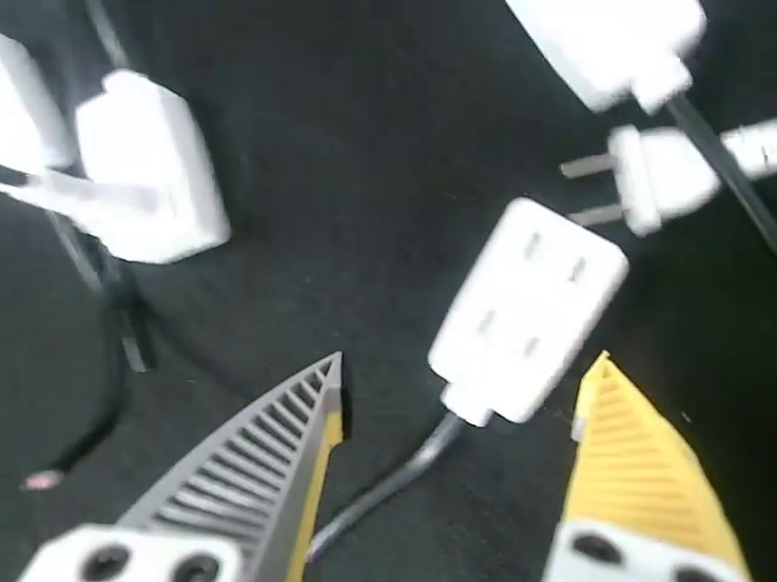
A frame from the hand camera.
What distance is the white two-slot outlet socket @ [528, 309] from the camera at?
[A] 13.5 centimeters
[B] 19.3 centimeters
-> A
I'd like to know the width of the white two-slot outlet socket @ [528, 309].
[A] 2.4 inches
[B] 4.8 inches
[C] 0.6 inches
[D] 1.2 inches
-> D
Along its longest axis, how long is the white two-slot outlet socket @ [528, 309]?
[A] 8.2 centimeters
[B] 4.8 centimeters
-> B
